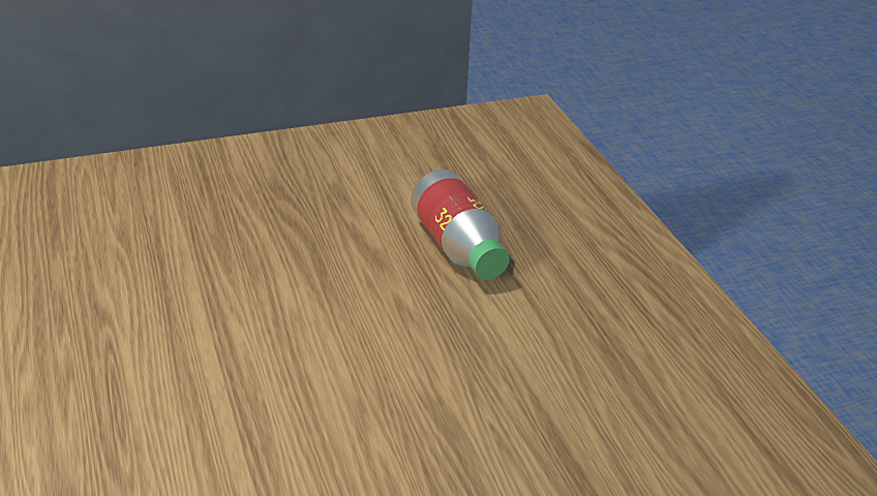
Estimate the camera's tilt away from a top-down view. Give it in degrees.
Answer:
54
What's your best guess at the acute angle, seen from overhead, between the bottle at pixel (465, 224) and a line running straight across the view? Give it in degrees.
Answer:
66
